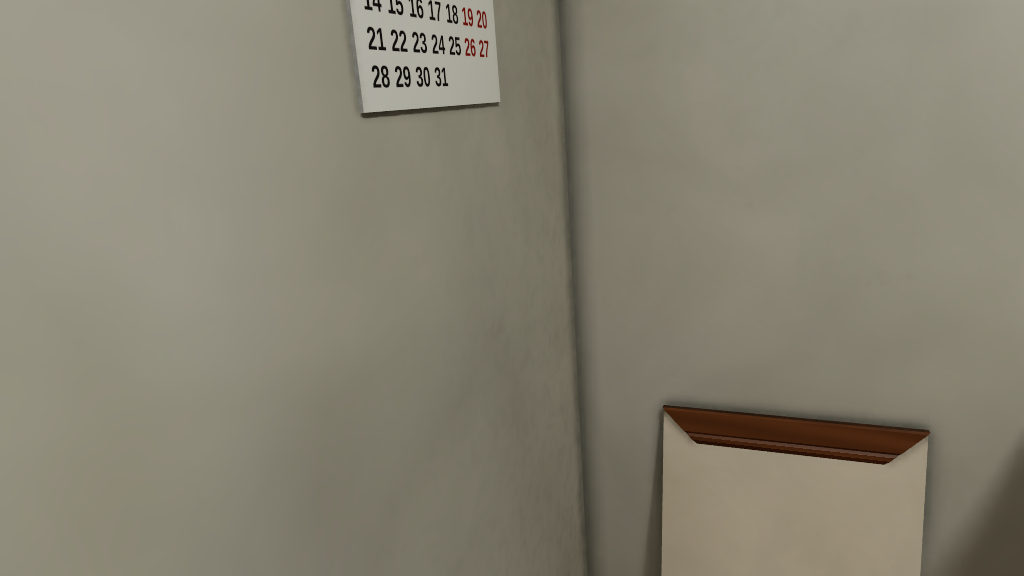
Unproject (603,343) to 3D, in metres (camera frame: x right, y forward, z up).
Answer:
(0.157, 1.181, -0.095)

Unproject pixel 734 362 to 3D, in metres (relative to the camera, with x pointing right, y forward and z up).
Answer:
(0.356, 1.106, -0.119)

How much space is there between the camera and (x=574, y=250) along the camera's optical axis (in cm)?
115.4

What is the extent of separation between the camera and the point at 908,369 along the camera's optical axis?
3.321 ft

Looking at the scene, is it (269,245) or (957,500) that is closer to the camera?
(269,245)

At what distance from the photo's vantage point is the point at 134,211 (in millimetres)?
387

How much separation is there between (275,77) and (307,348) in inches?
7.89

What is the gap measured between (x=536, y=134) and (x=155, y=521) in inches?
28.41

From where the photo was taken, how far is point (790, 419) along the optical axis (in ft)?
3.553

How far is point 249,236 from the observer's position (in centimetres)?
47.0

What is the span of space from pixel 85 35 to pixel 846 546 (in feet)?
3.812

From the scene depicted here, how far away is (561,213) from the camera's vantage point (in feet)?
3.616

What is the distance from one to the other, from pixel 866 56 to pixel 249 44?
2.664ft

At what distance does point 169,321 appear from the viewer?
0.412 m

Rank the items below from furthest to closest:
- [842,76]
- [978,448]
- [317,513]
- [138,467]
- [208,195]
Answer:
[978,448] > [842,76] > [317,513] > [208,195] > [138,467]

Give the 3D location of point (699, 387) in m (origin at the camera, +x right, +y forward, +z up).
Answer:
(0.309, 1.139, -0.164)

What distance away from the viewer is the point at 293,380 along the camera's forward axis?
1.696 feet

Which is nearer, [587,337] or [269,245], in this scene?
[269,245]

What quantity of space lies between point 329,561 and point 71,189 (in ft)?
1.165

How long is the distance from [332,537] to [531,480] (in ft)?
1.586

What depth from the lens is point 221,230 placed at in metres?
0.447

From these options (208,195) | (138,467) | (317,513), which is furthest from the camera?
(317,513)
